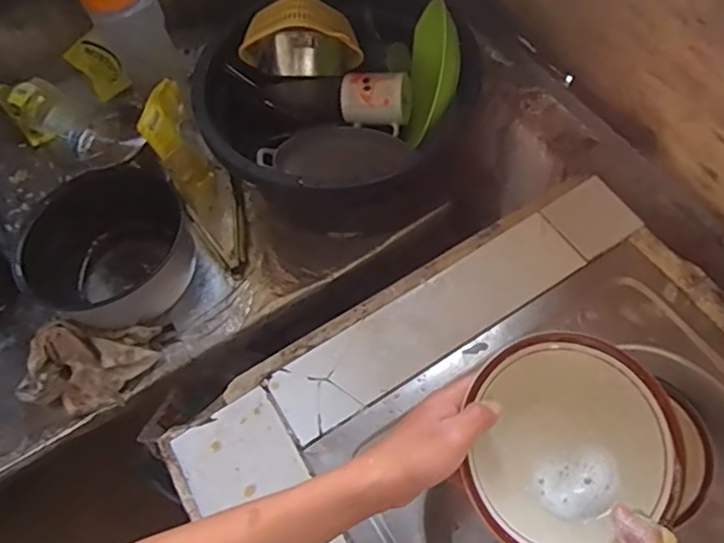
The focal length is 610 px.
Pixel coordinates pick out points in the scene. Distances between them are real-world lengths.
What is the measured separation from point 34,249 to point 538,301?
74.9cm

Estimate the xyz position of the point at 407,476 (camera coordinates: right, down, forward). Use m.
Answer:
(0.033, 0.148, 0.437)

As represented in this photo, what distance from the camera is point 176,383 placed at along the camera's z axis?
1.240 m

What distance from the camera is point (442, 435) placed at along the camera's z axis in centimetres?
44.2

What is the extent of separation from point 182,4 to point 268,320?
74.2 cm

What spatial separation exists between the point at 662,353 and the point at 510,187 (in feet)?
1.327

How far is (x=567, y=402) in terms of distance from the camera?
0.505m

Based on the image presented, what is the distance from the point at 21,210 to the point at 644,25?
3.294 ft

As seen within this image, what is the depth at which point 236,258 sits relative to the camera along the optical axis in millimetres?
979

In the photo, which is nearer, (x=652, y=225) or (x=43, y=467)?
(x=652, y=225)

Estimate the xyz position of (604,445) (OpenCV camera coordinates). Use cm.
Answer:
(20.2, 14.5, 49.7)

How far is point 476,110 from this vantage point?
948mm

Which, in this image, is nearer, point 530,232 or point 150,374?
point 530,232

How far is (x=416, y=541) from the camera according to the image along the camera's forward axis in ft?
1.981

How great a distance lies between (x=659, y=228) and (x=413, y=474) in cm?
53.7

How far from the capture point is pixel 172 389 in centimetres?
123.7

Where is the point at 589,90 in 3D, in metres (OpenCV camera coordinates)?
(0.311, -0.248, 0.817)

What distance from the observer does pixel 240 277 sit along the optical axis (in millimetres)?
968

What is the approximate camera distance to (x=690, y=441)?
2.161 ft

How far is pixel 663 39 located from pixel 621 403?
40.0 centimetres

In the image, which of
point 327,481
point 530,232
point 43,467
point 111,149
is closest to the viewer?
point 327,481

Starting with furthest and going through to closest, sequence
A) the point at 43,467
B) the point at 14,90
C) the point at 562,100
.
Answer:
the point at 43,467, the point at 14,90, the point at 562,100

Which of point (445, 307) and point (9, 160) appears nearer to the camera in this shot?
point (445, 307)
